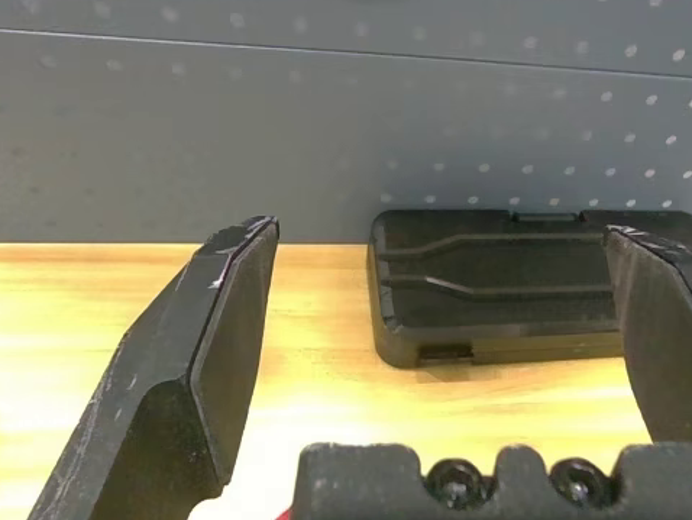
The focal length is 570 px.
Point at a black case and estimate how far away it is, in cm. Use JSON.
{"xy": [485, 286], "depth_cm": 28.1}
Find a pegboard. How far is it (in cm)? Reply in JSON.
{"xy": [614, 35], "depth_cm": 25.3}
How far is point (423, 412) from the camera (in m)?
0.27
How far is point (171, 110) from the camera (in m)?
0.25
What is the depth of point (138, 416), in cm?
7.4
